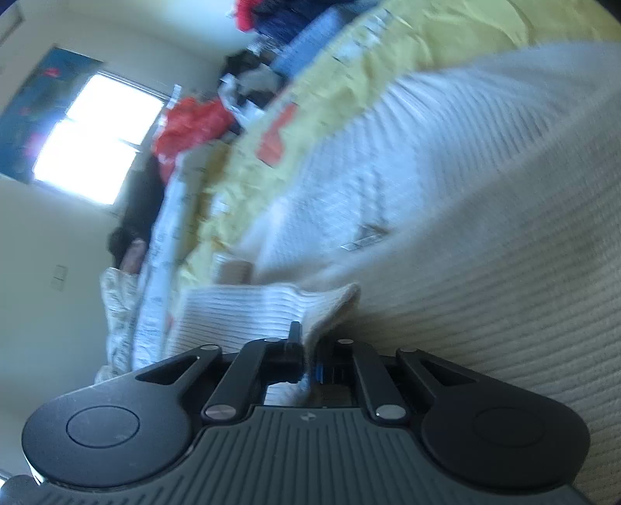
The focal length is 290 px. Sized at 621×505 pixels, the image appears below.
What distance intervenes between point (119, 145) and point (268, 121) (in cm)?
197.3

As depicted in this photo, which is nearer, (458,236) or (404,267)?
(458,236)

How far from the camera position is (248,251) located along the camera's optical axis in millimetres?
320

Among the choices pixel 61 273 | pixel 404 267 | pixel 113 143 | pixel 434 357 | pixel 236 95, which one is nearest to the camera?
pixel 434 357

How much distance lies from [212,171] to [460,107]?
573 mm

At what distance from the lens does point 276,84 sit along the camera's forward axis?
597 mm

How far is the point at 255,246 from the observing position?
308 millimetres

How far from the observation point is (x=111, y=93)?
165.5 cm

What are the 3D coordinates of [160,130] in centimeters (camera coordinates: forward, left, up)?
(78.3, 47.1, 42.3)

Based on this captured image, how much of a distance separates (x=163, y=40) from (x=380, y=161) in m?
2.915

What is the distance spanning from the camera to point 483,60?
0.116 m

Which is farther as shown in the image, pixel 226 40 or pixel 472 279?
pixel 226 40

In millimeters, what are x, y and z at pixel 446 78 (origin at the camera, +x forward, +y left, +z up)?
(133, -82, 109)

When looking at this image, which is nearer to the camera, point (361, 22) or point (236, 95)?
point (361, 22)

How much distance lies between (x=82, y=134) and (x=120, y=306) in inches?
70.37

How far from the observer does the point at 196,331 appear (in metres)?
0.244

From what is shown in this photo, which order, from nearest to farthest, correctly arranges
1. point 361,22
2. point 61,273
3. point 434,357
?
1. point 434,357
2. point 361,22
3. point 61,273

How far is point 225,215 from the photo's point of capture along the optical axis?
1.366ft

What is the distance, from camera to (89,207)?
1618 millimetres

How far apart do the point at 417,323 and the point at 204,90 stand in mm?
2645

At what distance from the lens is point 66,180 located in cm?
149.9

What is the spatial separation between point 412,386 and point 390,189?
12.0 cm

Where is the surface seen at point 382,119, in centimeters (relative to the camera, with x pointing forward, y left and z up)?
(18.1, -5.3, 9.9)
